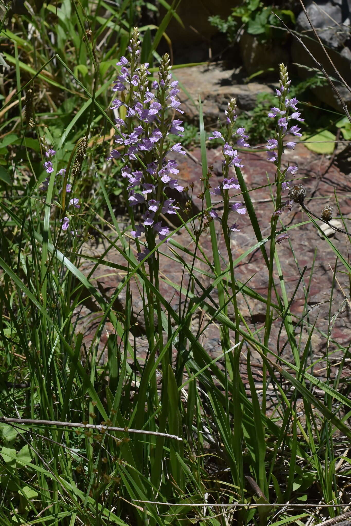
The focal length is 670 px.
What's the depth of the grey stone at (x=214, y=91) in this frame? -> The grey stone at (x=214, y=91) sits 108.4 cm from the camera.
